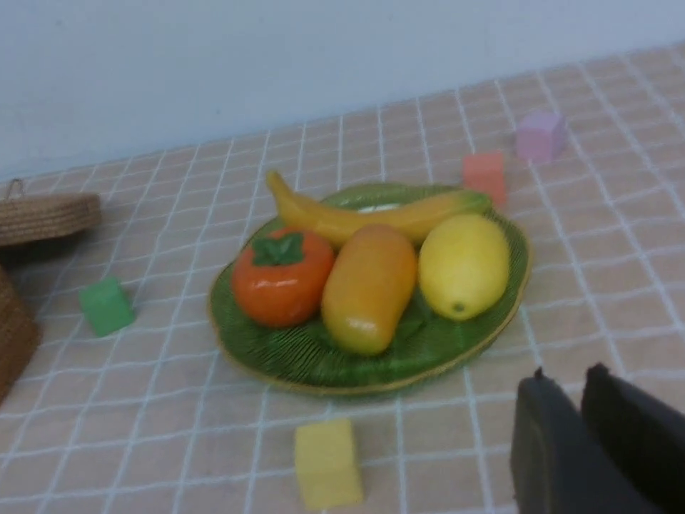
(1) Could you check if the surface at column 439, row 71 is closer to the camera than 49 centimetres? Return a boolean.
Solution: False
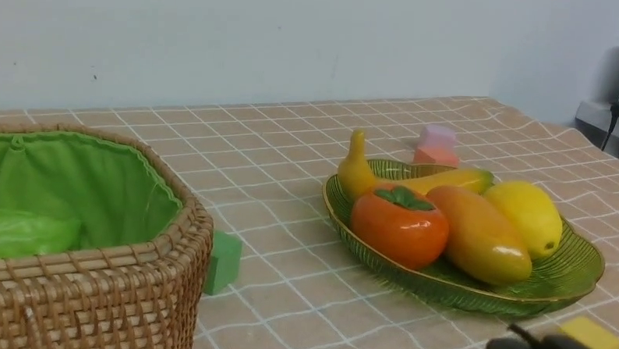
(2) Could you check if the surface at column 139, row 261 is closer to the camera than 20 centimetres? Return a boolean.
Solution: False
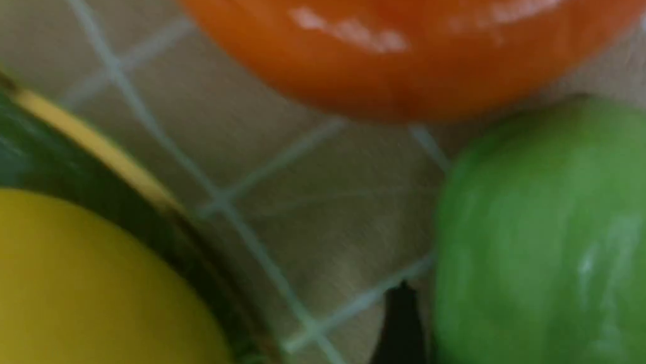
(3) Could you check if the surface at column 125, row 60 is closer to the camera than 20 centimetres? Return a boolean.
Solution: True
